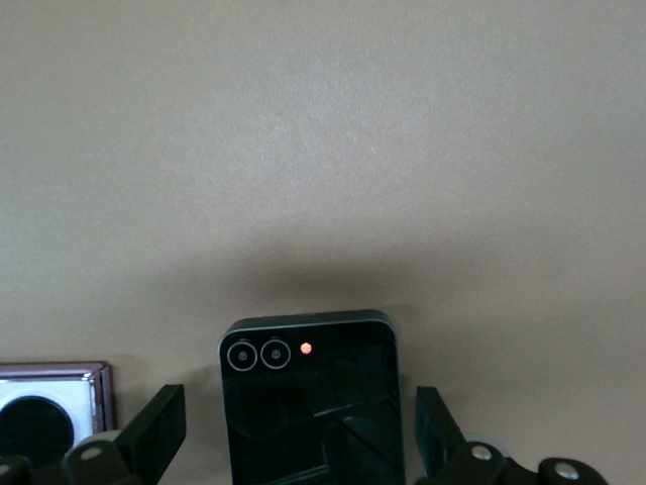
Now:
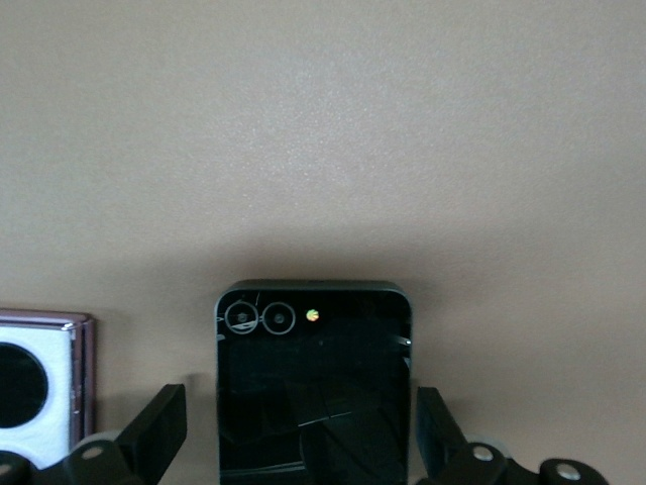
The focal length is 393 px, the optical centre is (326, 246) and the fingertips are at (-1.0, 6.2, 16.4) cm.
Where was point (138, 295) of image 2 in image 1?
[148, 340]
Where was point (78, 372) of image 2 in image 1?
[99, 417]
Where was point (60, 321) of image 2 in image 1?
[79, 372]
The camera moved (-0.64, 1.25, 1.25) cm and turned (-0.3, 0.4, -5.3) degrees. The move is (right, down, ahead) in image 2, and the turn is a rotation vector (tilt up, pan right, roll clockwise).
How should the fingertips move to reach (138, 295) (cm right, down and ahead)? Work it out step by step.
In image 1: (148, 340)
Lens distortion: small
Corrected for the turn = (148, 340) rotated by (0.3, -0.4, 5.3) degrees = (137, 321)
Shift in y = 321 − 295 = 26 px
Pixels from centre = 321 − 246 = 75 px
Depth = (focal length × move down − pixels from centre × move ahead) ÷ shift = (393 × 1.25 − 75 × 1.25) ÷ 26 = (491.25 − 93.75) ÷ 26 = 397.5 ÷ 26 = 15.3 cm
Right of the camera = (x − centre x) × depth ÷ focal length = (138 − 326) × 15.3 ÷ 393 = -7.3 cm
Down from the camera = (y − centre y) × depth ÷ focal length = (295 − 246) × 15.3 ÷ 393 = 1.9 cm
Offset = (right, down, depth) − fingertips = (-7.3, 1.9, 15.3) − (-1.0, 6.2, 16.4) = (-6.3, -4.3, -1.1) cm
Between the fingers? no
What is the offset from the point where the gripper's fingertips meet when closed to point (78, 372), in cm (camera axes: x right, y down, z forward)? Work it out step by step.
In image 1: (99, 417)
Lens distortion: small
Corrected for the turn = (99, 417) rotated by (0.3, -0.4, 5.3) degrees = (81, 393)
Shift in y = 393 − 372 = 21 px
Pixels from centre = 393 − 246 = 147 px
Depth = (focal length × move down − pixels from centre × move ahead) ÷ shift = (393 × 1.25 − 147 × 1.25) ÷ 21 = (491.25 − 183.75) ÷ 21 = 307.5 ÷ 21 = 14.6 cm
Right of the camera = (x − centre x) × depth ÷ focal length = (78 − 326) × 14.6 ÷ 393 = -9.2 cm
Down from the camera = (y − centre y) × depth ÷ focal length = (372 − 246) × 14.6 ÷ 393 = 4.7 cm
Offset = (right, down, depth) − fingertips = (-9.2, 4.7, 14.6) − (-1.0, 6.2, 16.4) = (-8.2, -1.5, -1.8) cm
Between the fingers? no
